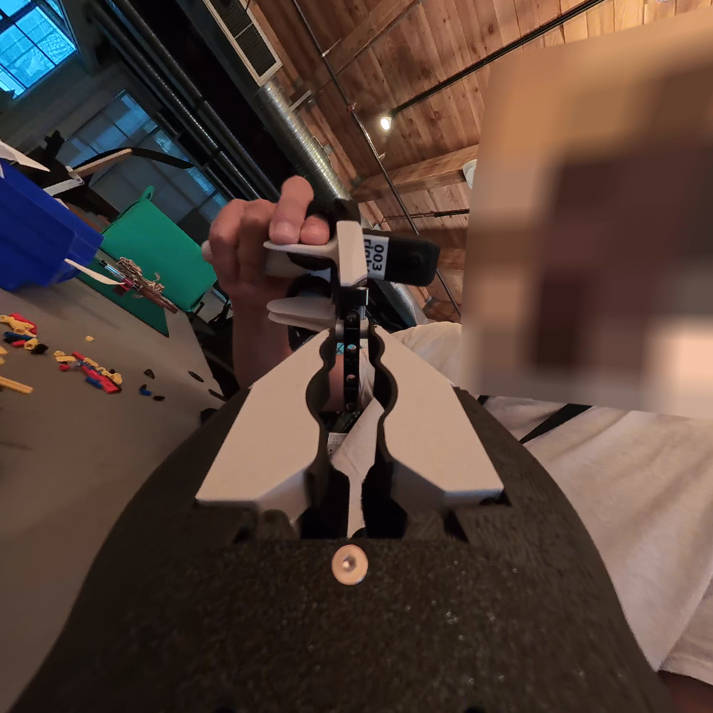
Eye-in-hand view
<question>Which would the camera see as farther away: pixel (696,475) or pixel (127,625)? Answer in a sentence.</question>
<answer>Of the two, pixel (696,475) and pixel (127,625), the farther is pixel (696,475).</answer>
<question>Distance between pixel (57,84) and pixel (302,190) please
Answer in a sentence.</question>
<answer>In the real scene, pixel (57,84) and pixel (302,190) are separated by 7.727 metres, point to point.</answer>
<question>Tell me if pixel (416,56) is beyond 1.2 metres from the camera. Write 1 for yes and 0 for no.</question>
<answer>1</answer>
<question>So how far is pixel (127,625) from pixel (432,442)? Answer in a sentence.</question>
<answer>The vector from pixel (127,625) to pixel (432,442) has a length of 0.064 metres.</answer>
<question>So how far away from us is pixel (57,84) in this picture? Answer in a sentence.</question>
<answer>Seen from the camera, pixel (57,84) lies at a depth of 4.713 metres.</answer>
